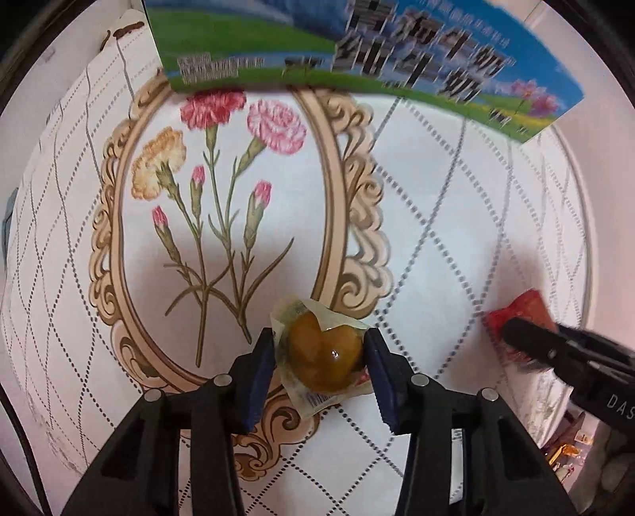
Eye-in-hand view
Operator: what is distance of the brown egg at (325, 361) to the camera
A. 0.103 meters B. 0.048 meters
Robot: A
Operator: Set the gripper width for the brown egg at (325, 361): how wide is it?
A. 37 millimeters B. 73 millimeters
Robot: A
